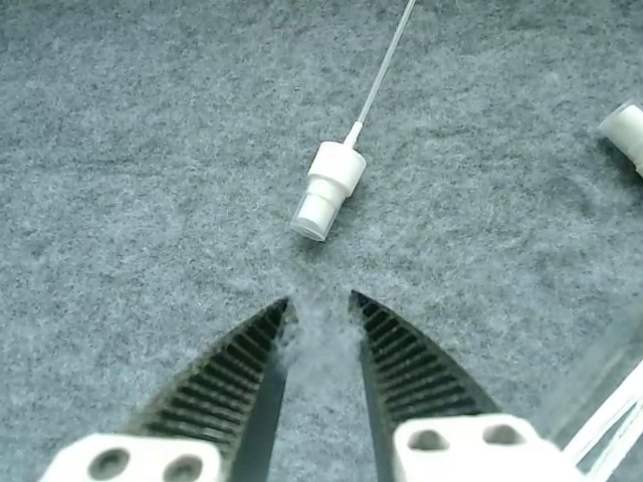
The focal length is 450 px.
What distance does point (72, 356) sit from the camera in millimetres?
207

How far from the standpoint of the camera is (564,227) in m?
0.20

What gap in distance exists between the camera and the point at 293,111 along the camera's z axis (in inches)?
9.20

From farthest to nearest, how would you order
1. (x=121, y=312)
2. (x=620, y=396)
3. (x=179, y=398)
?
(x=121, y=312)
(x=620, y=396)
(x=179, y=398)

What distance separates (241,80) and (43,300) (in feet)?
0.49

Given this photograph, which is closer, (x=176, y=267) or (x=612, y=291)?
(x=612, y=291)

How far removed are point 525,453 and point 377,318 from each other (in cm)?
5.6

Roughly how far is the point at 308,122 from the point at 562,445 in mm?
179

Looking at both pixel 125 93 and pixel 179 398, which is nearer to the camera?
pixel 179 398

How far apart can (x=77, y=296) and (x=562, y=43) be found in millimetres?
267

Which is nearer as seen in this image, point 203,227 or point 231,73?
point 203,227

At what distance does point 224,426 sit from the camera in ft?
0.28

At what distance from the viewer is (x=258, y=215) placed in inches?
8.58

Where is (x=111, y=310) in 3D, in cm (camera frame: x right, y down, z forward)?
(-9.8, 3.3, 21.2)

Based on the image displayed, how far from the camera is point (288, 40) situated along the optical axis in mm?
249

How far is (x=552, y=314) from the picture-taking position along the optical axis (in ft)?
0.62

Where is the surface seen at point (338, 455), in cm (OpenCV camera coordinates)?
(0.7, 8.5, 18.1)

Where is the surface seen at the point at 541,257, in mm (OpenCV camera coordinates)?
(95, 7, 196)

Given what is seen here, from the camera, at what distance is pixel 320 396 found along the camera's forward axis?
0.19 m

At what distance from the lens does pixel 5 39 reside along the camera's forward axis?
0.28m

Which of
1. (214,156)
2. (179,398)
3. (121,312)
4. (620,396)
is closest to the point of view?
(179,398)

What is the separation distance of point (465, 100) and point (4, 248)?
24.2 cm

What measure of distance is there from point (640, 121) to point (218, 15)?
0.22m
